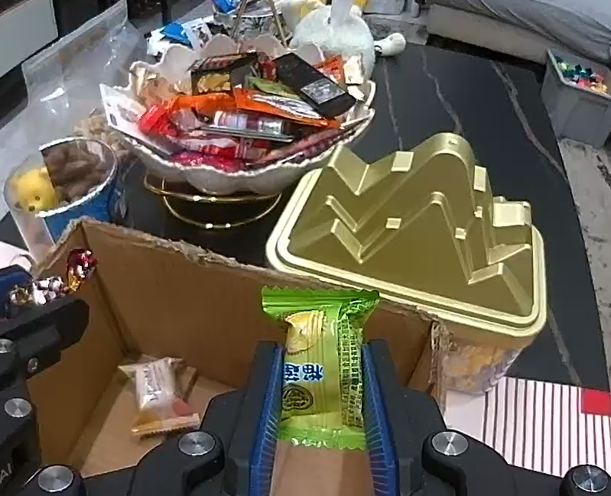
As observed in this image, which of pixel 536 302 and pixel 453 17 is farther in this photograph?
pixel 453 17

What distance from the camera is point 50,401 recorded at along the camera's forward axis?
274 millimetres

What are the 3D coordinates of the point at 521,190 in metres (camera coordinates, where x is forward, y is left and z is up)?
(0.568, -0.282, 0.073)

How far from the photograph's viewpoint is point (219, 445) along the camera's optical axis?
7.7 cm

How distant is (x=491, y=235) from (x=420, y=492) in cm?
25.9

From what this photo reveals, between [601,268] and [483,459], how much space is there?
118.4cm

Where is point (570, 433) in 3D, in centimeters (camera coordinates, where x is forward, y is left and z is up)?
(34.1, -22.9, -16.5)

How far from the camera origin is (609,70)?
140.1 cm

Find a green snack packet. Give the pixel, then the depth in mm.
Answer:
(320, 366), 117 mm

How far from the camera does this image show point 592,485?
0.195ft

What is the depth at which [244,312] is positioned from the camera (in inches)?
11.23

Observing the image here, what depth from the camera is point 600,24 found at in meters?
1.335

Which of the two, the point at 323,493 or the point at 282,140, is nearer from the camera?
the point at 323,493

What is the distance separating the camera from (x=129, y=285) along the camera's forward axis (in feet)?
0.999

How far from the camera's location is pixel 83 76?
48.0 centimetres

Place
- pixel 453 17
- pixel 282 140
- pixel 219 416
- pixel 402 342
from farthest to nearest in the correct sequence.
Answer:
1. pixel 453 17
2. pixel 282 140
3. pixel 402 342
4. pixel 219 416

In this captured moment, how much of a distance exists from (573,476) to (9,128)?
171.3 cm

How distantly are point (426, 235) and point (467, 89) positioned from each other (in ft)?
1.851
